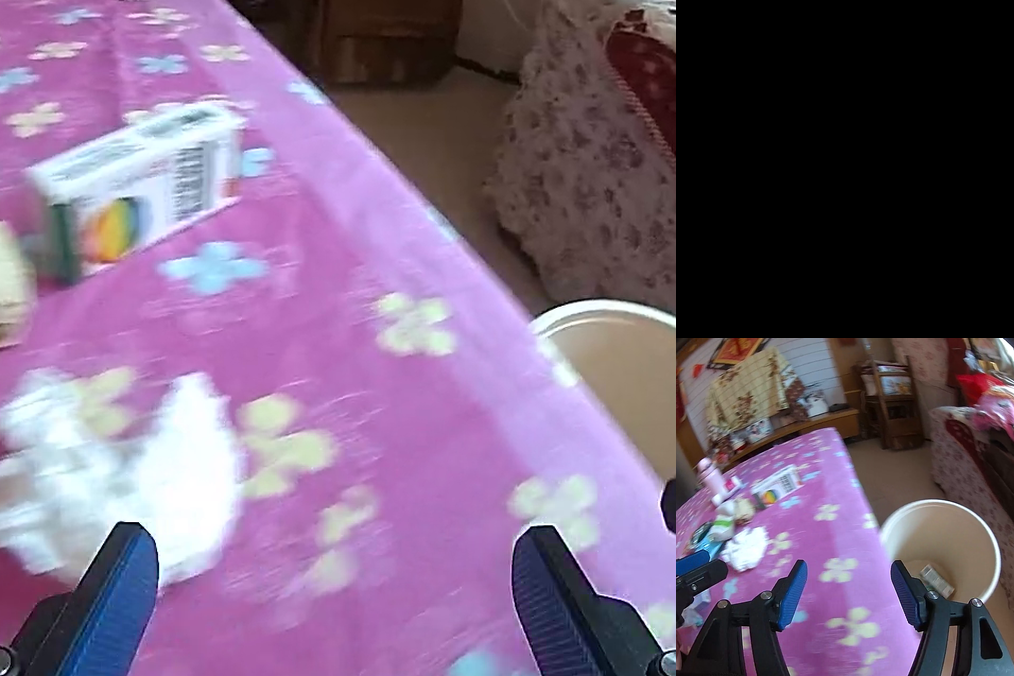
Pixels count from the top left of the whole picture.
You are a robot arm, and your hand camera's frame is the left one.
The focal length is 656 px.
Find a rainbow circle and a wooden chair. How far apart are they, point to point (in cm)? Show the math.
Rainbow circle: at (113, 229), depth ≈ 27.4 cm
Wooden chair: at (392, 5), depth ≈ 128.5 cm
Gap across the image ≈ 80.4 cm
Depth gap = 128.5 − 27.4 = 101.1 cm
Total distance = √(gap across the image² + depth gap²) = √(80.4² + 101.1²) = 129.2 cm
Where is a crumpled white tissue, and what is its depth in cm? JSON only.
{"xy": [99, 472], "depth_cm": 18.5}
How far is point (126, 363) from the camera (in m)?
0.254
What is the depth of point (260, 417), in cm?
24.8
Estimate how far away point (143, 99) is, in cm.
39.3
